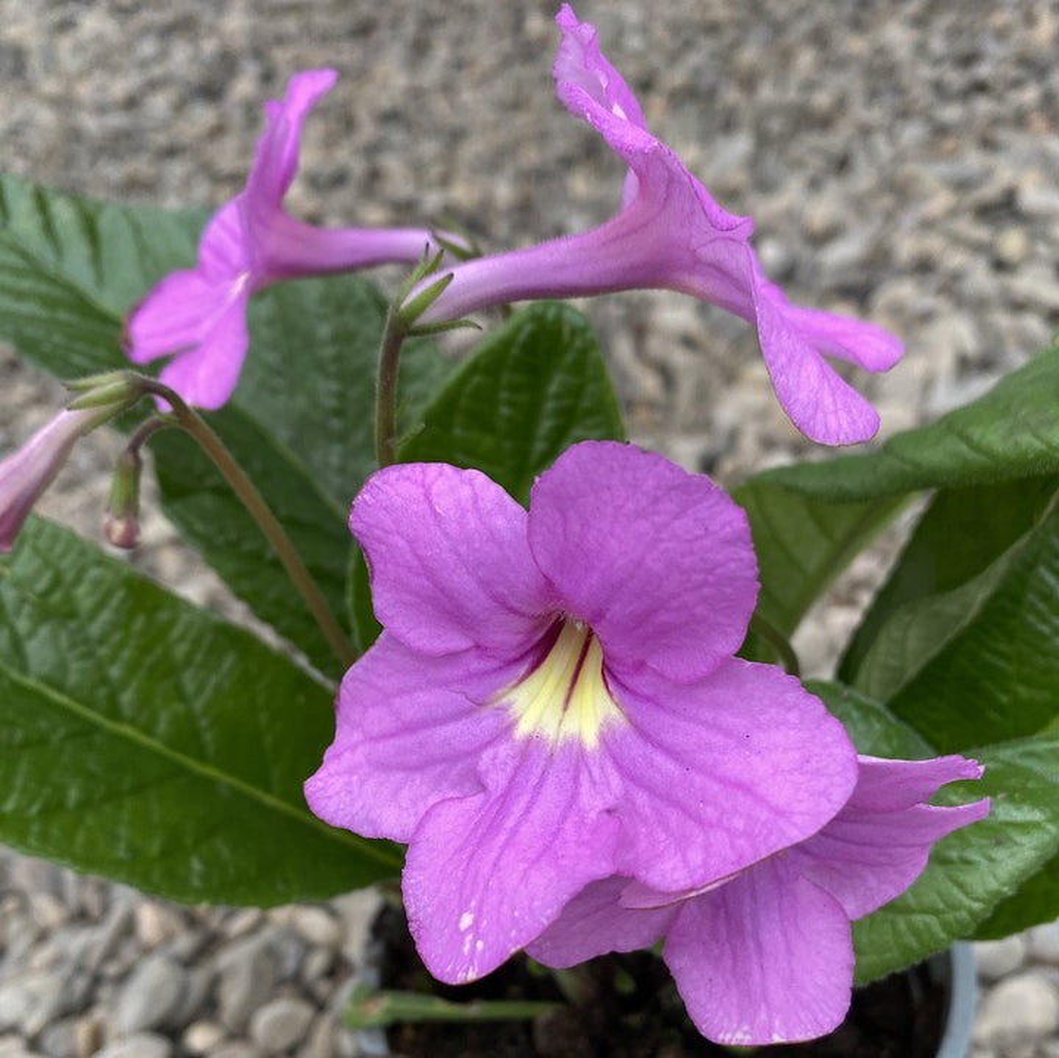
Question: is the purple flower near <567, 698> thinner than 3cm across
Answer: Nope.

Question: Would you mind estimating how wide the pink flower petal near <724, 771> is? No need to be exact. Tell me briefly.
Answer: Roughly 2cm.

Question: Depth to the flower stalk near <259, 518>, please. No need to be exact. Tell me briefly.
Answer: Roughly 24cm.

